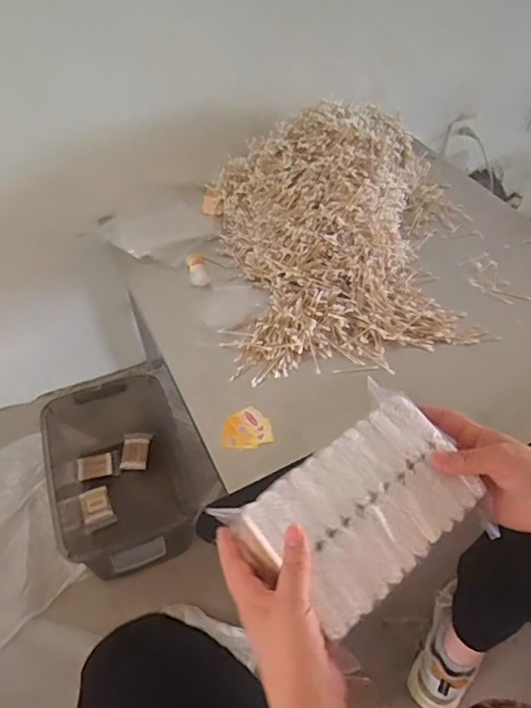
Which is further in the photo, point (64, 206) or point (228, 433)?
point (64, 206)

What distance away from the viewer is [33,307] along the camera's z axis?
48.04 inches

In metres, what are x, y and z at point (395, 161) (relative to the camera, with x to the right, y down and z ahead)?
(0.233, -0.345, 0.933)

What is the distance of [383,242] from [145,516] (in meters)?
0.728

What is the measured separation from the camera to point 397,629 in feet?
3.123

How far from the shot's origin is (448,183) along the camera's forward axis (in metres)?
1.058

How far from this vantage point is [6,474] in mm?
1136

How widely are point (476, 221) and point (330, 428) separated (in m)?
0.546

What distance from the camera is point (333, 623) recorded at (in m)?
0.371

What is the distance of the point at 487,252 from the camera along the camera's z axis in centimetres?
94.4

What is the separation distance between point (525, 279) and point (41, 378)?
3.609 ft

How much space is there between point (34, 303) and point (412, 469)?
1041 millimetres

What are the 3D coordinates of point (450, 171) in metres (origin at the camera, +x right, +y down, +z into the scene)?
(0.385, -0.381, 1.085)

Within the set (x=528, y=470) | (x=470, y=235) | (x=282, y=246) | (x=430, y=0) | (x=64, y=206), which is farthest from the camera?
(x=64, y=206)

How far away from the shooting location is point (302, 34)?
927mm

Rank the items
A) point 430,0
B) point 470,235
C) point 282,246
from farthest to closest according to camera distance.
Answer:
1. point 470,235
2. point 282,246
3. point 430,0

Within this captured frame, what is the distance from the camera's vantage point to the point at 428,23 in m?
0.798

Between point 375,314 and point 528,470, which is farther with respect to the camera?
point 375,314

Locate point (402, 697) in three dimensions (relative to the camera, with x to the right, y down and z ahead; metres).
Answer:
(0.233, 0.584, 0.887)

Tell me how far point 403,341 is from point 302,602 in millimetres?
528

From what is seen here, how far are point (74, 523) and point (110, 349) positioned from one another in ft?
1.385

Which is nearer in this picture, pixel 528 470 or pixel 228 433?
pixel 528 470

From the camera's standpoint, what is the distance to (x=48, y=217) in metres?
1.114
